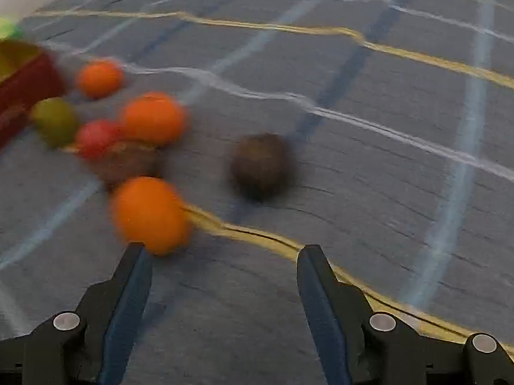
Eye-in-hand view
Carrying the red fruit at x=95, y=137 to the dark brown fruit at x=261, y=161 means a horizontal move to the right in the frame.
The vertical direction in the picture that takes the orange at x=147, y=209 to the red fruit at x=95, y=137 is up.
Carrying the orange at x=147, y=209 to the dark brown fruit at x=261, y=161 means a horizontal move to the right in the frame.
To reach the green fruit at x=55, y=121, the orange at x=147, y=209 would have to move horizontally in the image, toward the left.
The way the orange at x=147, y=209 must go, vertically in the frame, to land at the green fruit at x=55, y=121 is up.
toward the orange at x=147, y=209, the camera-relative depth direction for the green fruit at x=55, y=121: closer
